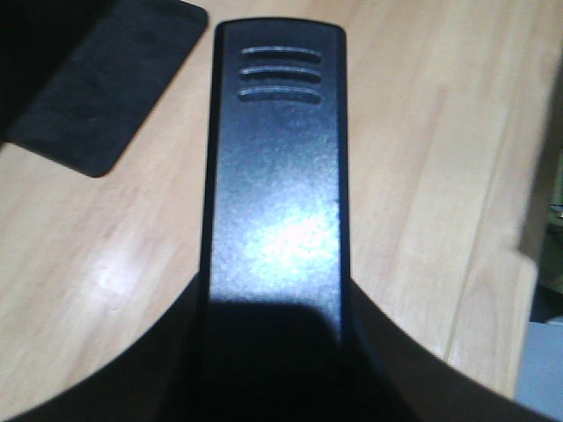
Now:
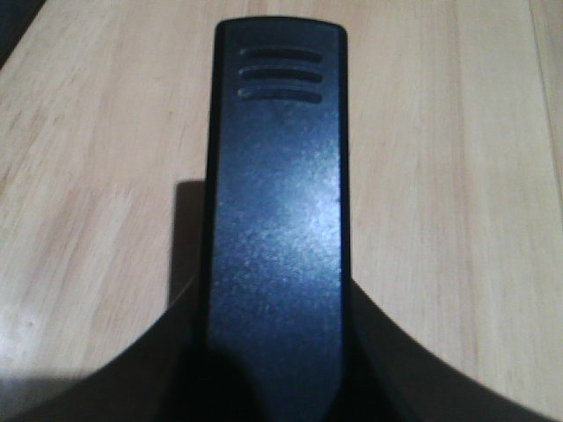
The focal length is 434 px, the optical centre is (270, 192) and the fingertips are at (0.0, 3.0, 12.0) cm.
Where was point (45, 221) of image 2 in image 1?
[129, 254]
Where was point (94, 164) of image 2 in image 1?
[161, 222]
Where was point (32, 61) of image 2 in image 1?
[137, 153]
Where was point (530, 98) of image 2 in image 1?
[469, 208]
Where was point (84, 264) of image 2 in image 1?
[143, 281]
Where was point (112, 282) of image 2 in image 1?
[156, 295]
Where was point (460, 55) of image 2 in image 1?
[423, 167]
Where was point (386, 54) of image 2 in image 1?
[364, 163]
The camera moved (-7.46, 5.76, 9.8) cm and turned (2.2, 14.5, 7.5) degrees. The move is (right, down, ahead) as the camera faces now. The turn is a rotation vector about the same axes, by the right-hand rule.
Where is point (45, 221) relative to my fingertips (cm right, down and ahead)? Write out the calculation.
Same point in image 1: (129, 254)
Lens distortion: small
With the camera's turn undone = (129, 254) rotated by (-2.2, -14.5, -7.5) degrees = (5, 308)
Disparity in y = 308 − 221 = 87 px
Pixels from centre = 308 − 192 = 116 px
Depth = (focal length × move down − pixels from centre × move ahead) / disparity = (434 × 5.76 − 116 × 9.8) / 87 = (2499.84 − 1136.8) / 87 = 1363.04 / 87 = 15.7 cm
Right of the camera = (x − centre x) × depth / focal length = (45 − 270) × 15.7 / 434 = -8.1 cm
Down from the camera = (y − centre y) × depth / focal length = (221 − 192) × 15.7 / 434 = 1.0 cm
Offset = (right, down, depth) − fingertips = (-8.1, 1.0, 15.7) − (0.0, 3.0, 12.0) = (-8.1, -2.0, 3.7) cm
Would closing now pinch that exact spot? no
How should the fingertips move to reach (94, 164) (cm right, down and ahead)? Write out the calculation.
Same point in image 1: (161, 222)
Lens distortion: small
With the camera's turn undone = (161, 222) rotated by (-2.2, -14.5, -7.5) degrees = (40, 266)
Disparity in y = 266 − 164 = 102 px
Pixels from centre = 266 − 192 = 74 px
Depth = (focal length × move down − pixels from centre × move ahead) / disparity = (434 × 5.76 − 74 × 9.8) / 102 = (2499.84 − 725.2) / 102 = 1774.64 / 102 = 17.4 cm
Right of the camera = (x − centre x) × depth / focal length = (94 − 270) × 17.4 / 434 = -7.1 cm
Down from the camera = (y − centre y) × depth / focal length = (164 − 192) × 17.4 / 434 = -1.1 cm
Offset = (right, down, depth) − fingertips = (-7.1, -1.1, 17.4) − (0.0, 3.0, 12.0) = (-7.1, -4.1, 5.4) cm
Would closing now pinch that exact spot? no
